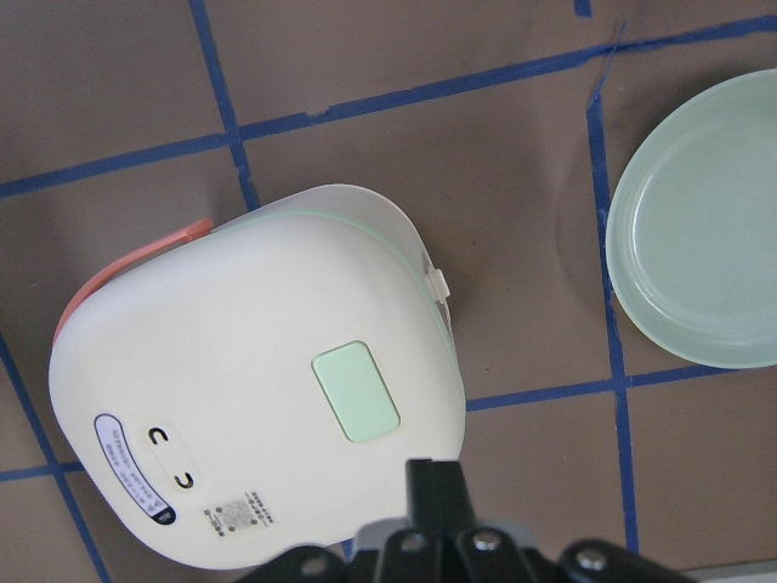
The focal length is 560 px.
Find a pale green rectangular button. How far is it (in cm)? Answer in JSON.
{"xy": [352, 383], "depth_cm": 24.0}
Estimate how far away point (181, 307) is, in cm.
23.5
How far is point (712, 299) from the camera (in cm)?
39.7
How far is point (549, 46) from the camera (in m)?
0.360
